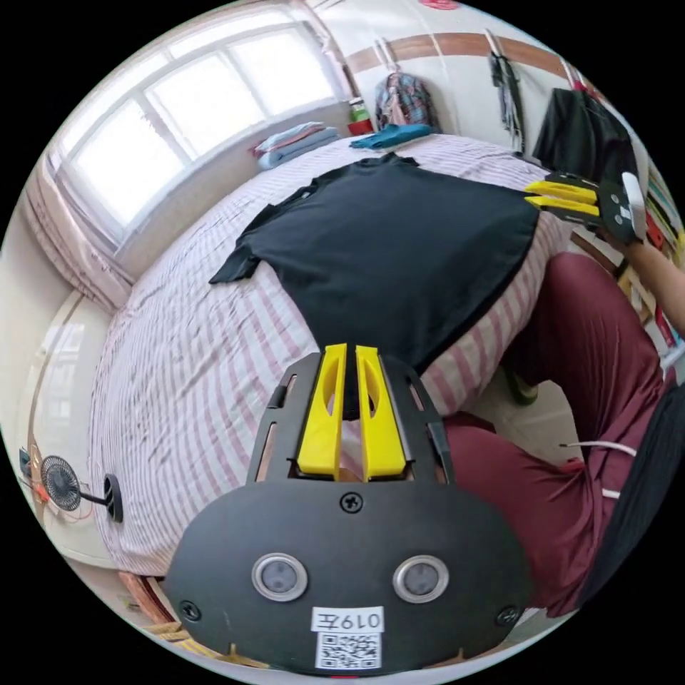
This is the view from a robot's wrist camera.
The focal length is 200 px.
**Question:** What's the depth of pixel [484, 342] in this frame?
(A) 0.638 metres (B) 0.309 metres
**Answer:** (B)

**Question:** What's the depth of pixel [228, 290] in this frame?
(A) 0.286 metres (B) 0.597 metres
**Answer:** (B)

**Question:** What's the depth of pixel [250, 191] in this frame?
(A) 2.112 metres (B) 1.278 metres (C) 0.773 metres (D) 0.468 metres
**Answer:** (B)

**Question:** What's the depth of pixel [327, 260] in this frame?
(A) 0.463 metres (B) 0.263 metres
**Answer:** (A)

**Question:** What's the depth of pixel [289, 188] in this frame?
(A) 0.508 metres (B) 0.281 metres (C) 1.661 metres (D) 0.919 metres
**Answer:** (D)

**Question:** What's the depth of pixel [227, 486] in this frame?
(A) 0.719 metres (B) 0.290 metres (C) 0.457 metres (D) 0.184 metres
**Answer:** (B)

